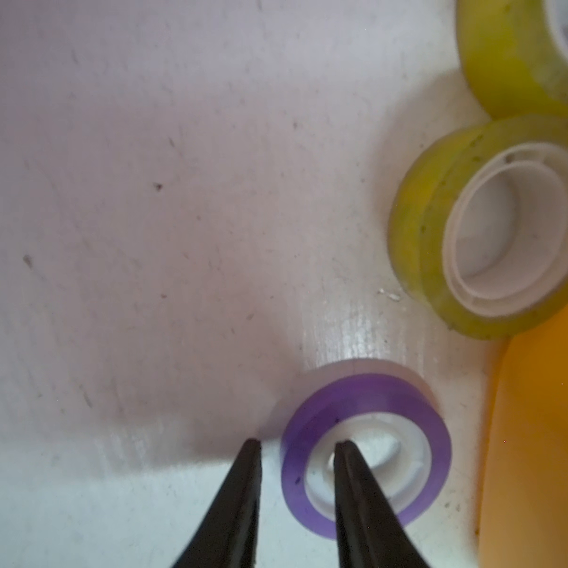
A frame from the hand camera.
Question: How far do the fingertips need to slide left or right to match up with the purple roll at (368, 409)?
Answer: Around 2.1 centimeters right.

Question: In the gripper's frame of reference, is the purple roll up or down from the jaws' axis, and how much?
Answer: It's 1.6 centimeters up.

